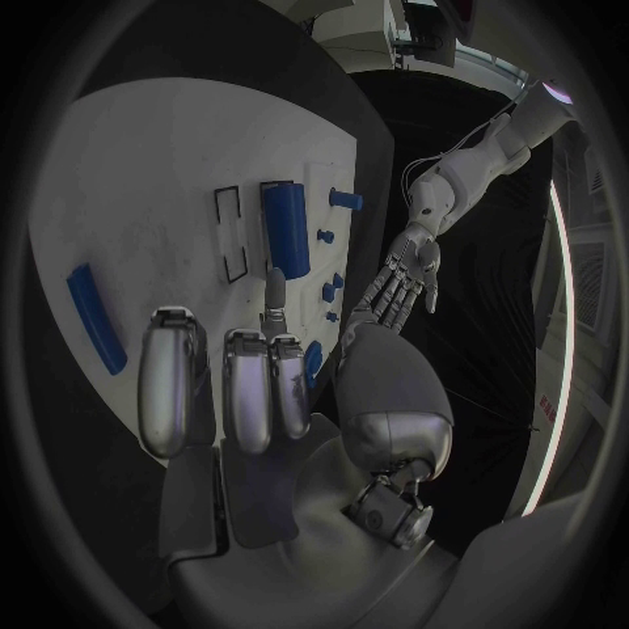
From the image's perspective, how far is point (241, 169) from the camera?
0.375ft

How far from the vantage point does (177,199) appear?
0.273 ft

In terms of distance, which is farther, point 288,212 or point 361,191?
point 361,191

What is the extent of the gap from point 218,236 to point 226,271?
0.02m

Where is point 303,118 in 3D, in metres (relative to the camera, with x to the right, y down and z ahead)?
(-0.008, -0.165, 0.146)

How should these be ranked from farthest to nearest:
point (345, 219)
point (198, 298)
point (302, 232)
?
point (345, 219) > point (302, 232) > point (198, 298)

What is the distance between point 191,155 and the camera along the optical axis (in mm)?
80

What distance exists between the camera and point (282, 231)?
135 mm

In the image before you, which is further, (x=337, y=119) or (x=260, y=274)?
(x=337, y=119)

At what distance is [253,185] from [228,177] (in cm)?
2.0

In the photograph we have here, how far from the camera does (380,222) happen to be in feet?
1.79

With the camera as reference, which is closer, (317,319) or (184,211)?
(184,211)

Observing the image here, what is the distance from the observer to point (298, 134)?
0.15 metres

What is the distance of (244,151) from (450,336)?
3.098 feet

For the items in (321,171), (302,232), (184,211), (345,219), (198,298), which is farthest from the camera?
(345,219)

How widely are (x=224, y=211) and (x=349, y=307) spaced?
40.9cm

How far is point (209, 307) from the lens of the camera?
127 millimetres

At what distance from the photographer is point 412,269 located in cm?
30.2

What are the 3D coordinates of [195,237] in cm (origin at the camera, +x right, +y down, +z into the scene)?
(-7.9, -4.1, 10.2)

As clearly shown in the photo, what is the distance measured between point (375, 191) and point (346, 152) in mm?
229

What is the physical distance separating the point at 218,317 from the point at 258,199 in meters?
0.08

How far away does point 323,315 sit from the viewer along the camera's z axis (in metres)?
0.33

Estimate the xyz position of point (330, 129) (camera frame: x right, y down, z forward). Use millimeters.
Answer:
(26, -196, 188)
